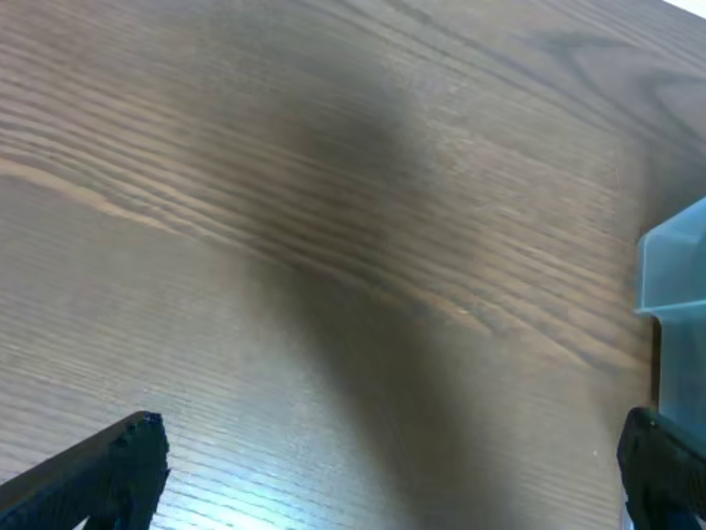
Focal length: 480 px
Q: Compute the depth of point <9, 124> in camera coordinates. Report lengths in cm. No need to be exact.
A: Looks like 31 centimeters.
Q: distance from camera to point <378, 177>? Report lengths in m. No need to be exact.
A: Maybe 0.34 meters.
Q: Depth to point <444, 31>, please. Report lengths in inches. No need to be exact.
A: 15 inches.
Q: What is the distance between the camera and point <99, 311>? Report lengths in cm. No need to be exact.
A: Around 29 centimeters.
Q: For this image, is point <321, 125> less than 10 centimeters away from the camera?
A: nope
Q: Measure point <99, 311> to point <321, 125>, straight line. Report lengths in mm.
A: Approximately 188 millimeters.
